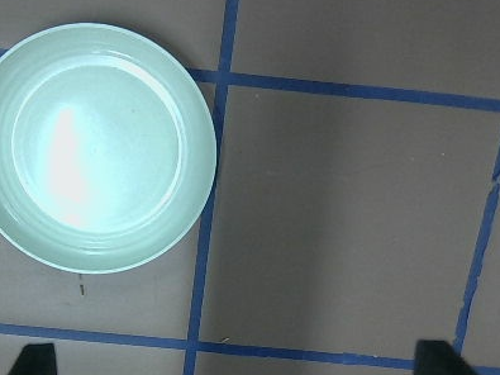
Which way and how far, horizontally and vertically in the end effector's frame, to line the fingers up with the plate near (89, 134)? 10.0 cm left, 3.4 cm up
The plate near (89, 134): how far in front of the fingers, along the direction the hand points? ~32.5 cm
